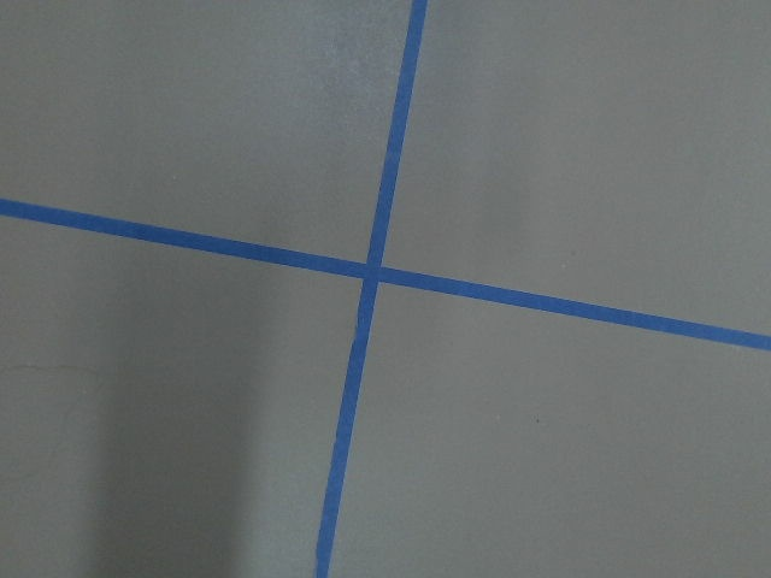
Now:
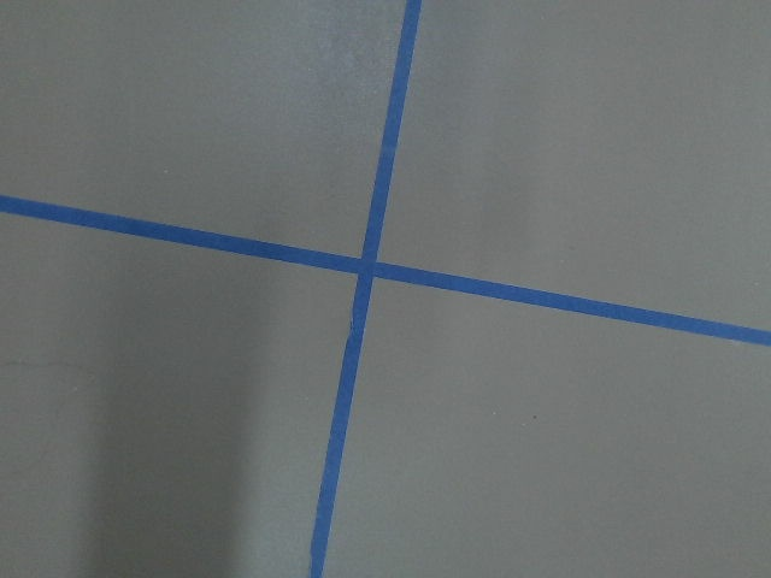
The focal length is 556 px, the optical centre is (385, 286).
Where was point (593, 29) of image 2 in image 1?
[595, 37]
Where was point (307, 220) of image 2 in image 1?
[313, 226]
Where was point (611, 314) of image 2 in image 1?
[613, 319]
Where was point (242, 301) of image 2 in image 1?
[249, 305]
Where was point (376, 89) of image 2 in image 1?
[381, 96]
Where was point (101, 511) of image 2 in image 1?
[109, 513]
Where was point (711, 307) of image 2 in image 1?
[711, 312]
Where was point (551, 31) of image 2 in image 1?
[554, 39]
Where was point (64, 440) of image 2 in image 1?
[72, 442]
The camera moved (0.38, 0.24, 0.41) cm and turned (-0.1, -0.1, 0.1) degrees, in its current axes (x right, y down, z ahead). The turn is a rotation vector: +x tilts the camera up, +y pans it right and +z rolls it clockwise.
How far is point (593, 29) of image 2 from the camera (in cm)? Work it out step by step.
In image 1: (595, 37)
Lens distortion: small
Without the rotation = (595, 37) rotated by (0.1, 0.1, -0.1) degrees = (596, 35)
Shift in y = 35 − 29 = 6 px, too small to triangulate
Depth by eye ≈ 38.3 cm
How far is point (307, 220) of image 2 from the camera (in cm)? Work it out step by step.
In image 1: (313, 226)
Lens distortion: small
Without the rotation = (313, 226) rotated by (0.1, 0.1, -0.1) degrees = (314, 225)
Shift in x = 314 − 307 = 7 px, too small to triangulate
Depth by eye ≈ 35.7 cm
